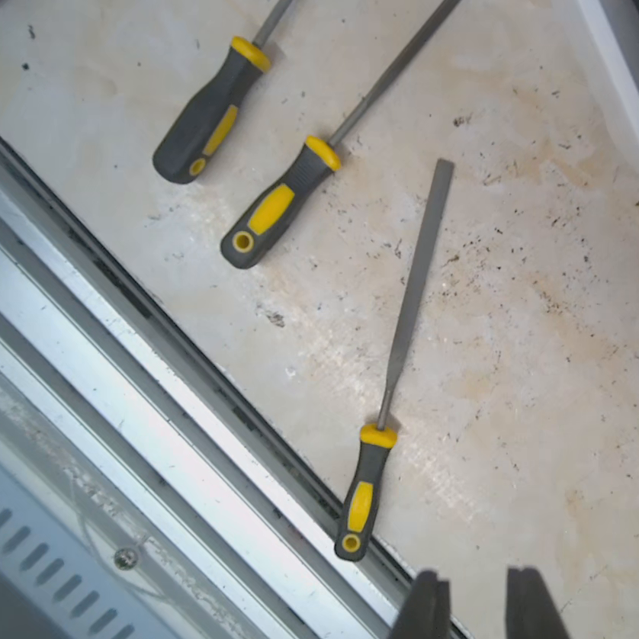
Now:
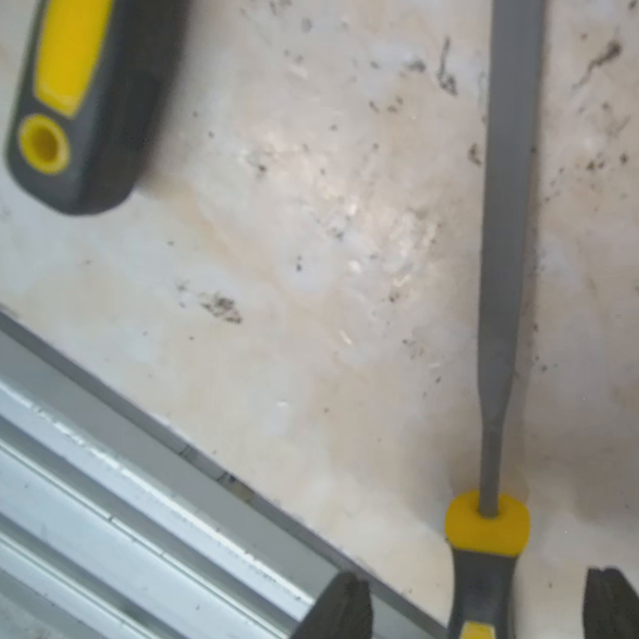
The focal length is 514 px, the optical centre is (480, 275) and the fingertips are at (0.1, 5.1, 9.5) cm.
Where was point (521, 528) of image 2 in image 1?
[393, 439]
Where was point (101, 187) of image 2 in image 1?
[256, 260]
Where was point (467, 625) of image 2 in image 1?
[360, 483]
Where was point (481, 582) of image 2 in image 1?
[371, 460]
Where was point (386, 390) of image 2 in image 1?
[343, 369]
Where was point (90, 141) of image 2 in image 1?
[260, 244]
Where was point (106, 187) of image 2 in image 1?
[257, 260]
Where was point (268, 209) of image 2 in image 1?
[313, 281]
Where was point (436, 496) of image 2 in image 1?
[354, 423]
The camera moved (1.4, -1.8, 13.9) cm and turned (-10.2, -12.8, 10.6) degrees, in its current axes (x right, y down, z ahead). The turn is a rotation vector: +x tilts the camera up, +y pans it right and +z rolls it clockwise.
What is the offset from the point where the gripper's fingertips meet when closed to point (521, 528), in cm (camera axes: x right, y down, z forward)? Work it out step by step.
Match in image 1: (393, 439)
Lens distortion: small
Corrected for the turn = (393, 439) rotated by (10.2, 12.8, -10.6) degrees = (531, 344)
Parallax in y = 344 - 528 = -184 px
Pixels from centre = 344 - 275 = 69 px
Depth = (focal length * move down - pixels from centre * move ahead) / parallax = (514 * (-1.8) - 69 * 13.9) / (-184) = (-925.2 - 959.1) / (-184) = -1884.3 / (-184) = 10.2 cm
Right of the camera ~ 0.8 cm
Down from the camera ~ 4.7 cm
From the fingertips = (right, down, depth) - fingertips = (0.8, 4.7, 10.2) - (0.1, 5.1, 9.5) = (0.7, -0.4, 0.7) cm
If I closed now, would that point be between the fingertips? maybe
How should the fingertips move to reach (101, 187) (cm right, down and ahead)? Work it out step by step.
Match in image 1: (256, 260)
Lens distortion: small
Corrected for the turn = (256, 260) rotated by (10.2, 12.8, -10.6) degrees = (373, 201)
Parallax in x = 373 - 101 = 272 px
Pixels from centre = 373 - 480 = -107 px
Depth = (focal length * move right - pixels from centre * move ahead) / parallax = (514 * 1.4 - (-107) * 13.9) / 272 = (719.6 - (-1487.3)) / 272 = 2206.9 / 272 = 8.1 cm
Right of the camera = (x - centre x) * depth / focal length = (101 - 480) * 8.1 / 514 = -6.0 cm
Down from the camera = (y - centre y) * depth / focal length = (187 - 275) * 8.1 / 514 = -1.4 cm
From the fingertips = (right, down, depth) - fingertips = (-6.0, -1.4, 8.1) - (0.1, 5.1, 9.5) = (-6.1, -6.5, -1.4) cm
If I closed now, would that point be between the fingertips? no
